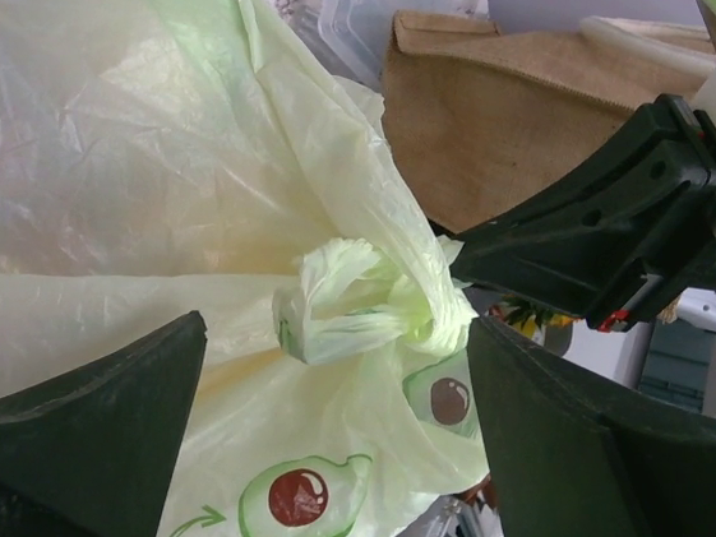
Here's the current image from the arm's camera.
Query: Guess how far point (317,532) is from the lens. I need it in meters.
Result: 0.182 m
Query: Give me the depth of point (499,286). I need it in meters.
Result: 0.269 m
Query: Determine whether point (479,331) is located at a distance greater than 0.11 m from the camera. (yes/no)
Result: Yes
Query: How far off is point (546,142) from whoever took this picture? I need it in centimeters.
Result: 35.5 cm
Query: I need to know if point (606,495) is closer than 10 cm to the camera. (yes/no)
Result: Yes
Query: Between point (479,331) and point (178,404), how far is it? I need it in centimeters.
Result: 8.1 cm
